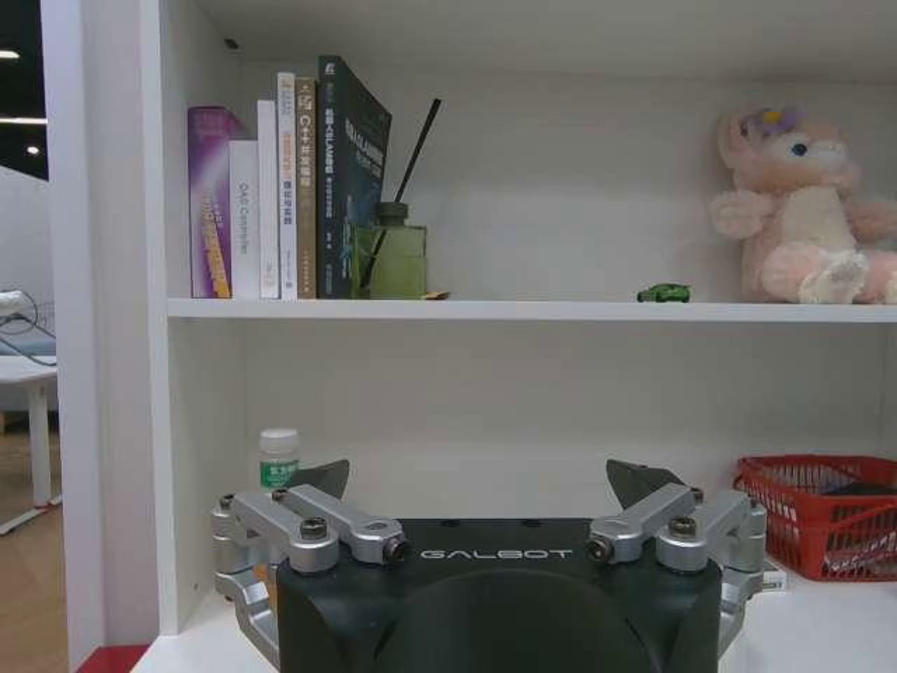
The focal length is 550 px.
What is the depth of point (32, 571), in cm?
220.3
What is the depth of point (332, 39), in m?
0.683
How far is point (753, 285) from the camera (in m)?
0.729
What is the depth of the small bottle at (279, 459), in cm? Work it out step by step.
Actual span: about 3.9 cm
Edges: (259, 459), (297, 459)
Span in pixels = 297 - 259 = 38 px
Depth = focal length * actual span / span in pixels = 550 * 3.9 / 38 = 56.4 cm
